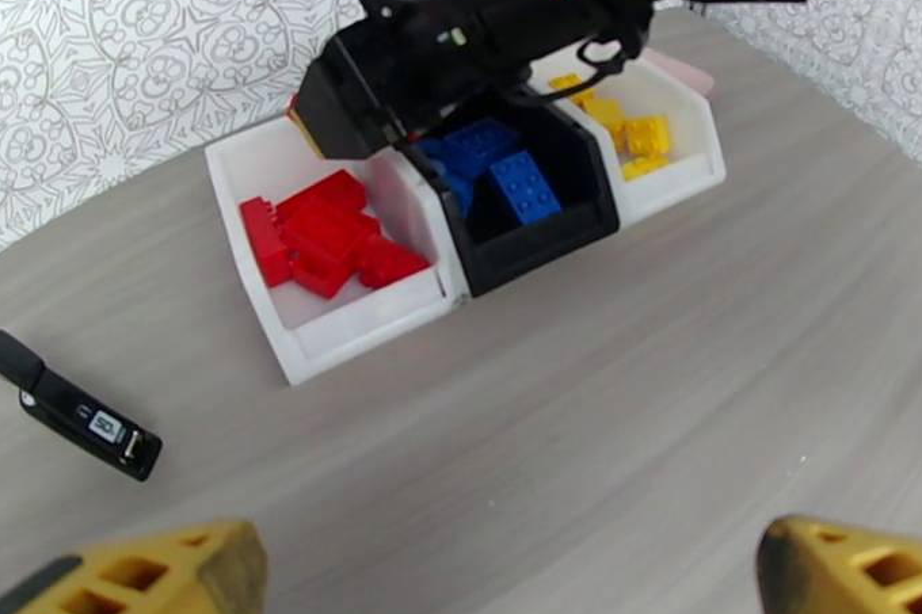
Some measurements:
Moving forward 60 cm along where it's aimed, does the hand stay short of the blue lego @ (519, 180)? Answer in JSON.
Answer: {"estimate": false}
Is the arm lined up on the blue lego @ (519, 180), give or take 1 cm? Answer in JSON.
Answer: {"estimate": false}
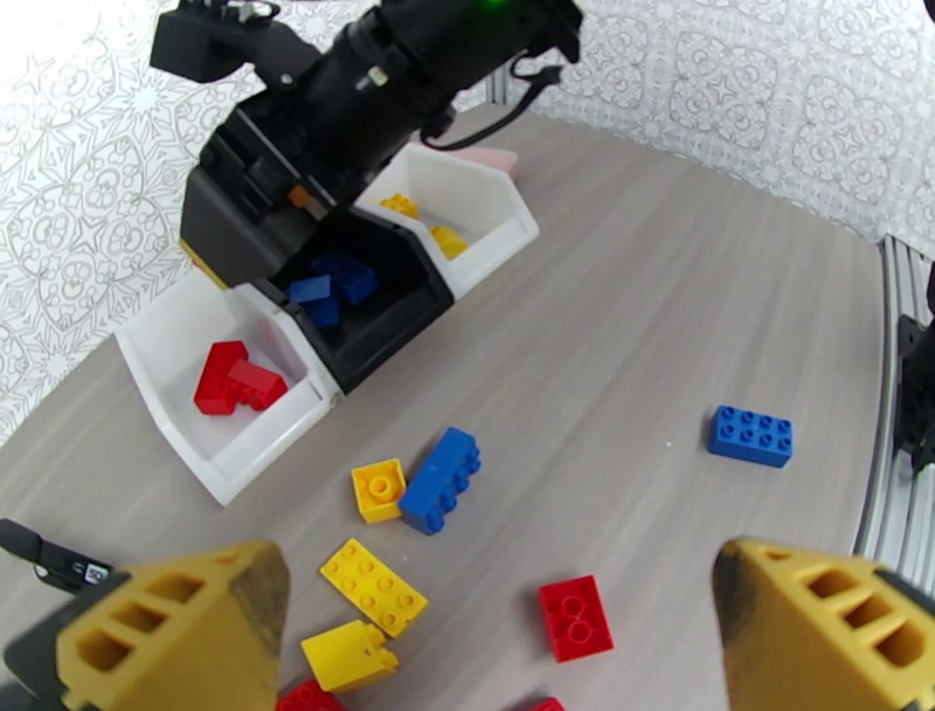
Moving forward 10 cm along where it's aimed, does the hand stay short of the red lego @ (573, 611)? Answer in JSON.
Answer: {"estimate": false}
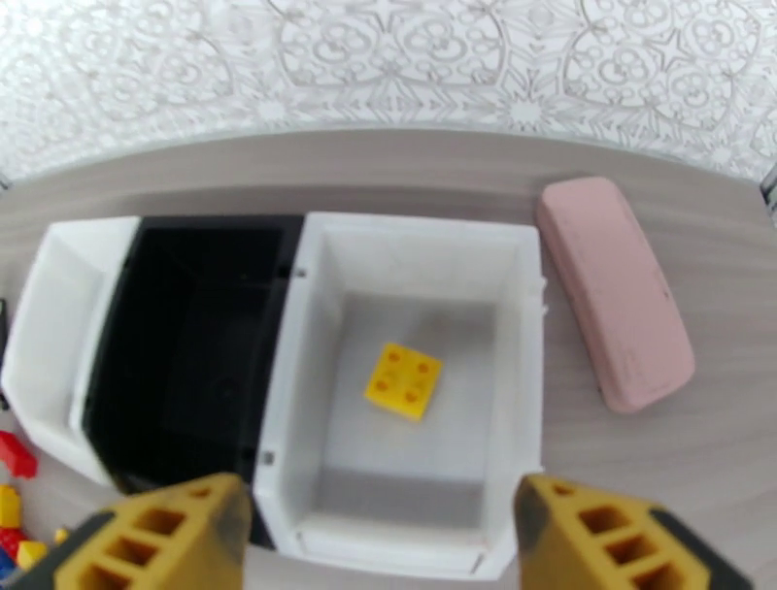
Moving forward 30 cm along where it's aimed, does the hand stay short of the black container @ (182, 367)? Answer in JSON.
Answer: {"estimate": false}
